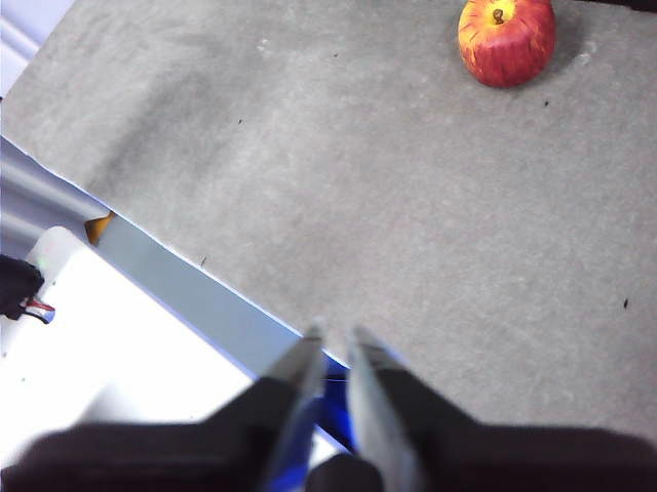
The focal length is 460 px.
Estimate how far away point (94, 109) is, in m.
0.62
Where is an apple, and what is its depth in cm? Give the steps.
Pixel: (507, 36)
Opposite edges: (459, 43), (554, 43)
Apparent size = 554 - 459 = 95 px
True size ≈ 6.8 cm
Depth = focal length · true size / apparent size = 460 · 6.8 / 95 = 32.9 cm
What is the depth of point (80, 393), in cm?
44.6
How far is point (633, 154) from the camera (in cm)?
32.6
